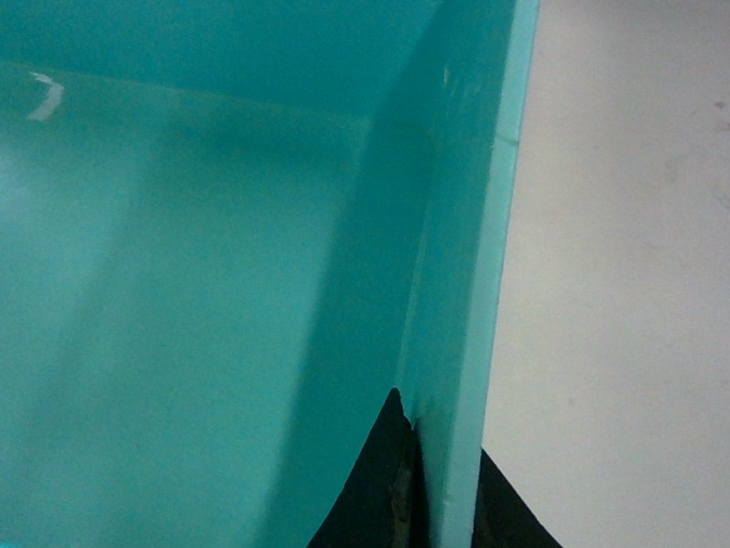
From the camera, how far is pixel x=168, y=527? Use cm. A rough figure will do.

15

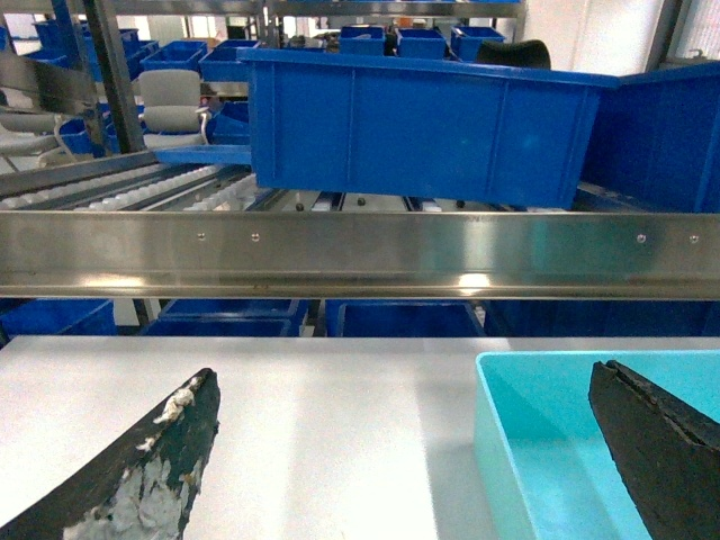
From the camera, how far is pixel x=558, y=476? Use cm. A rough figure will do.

39

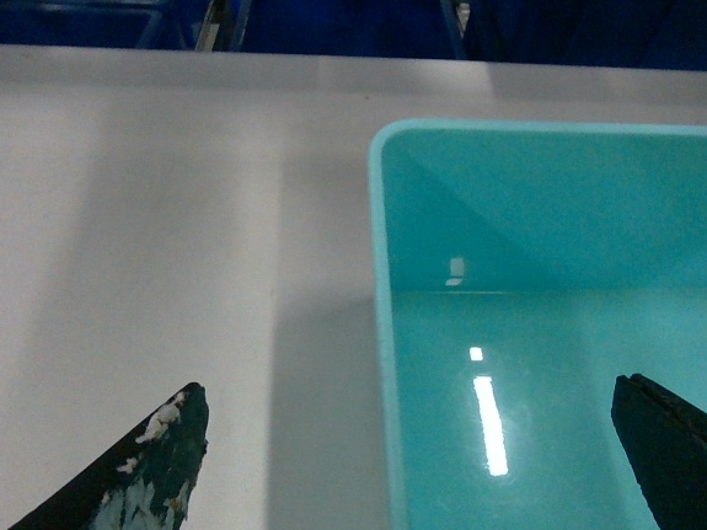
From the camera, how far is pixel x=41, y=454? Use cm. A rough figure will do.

19

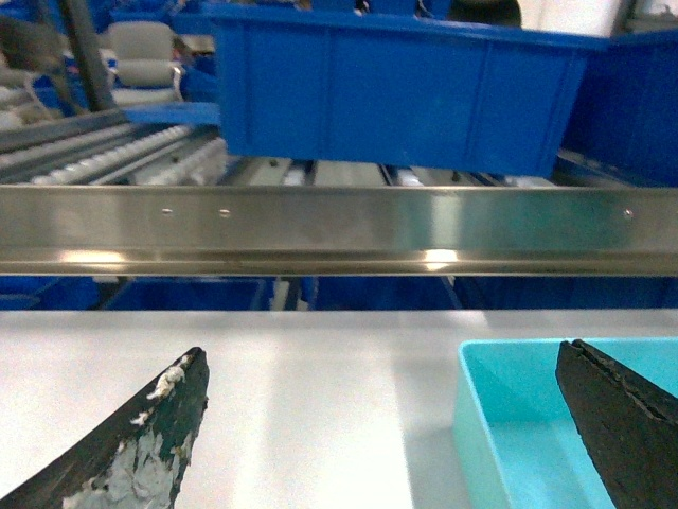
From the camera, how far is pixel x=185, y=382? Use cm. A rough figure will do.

9

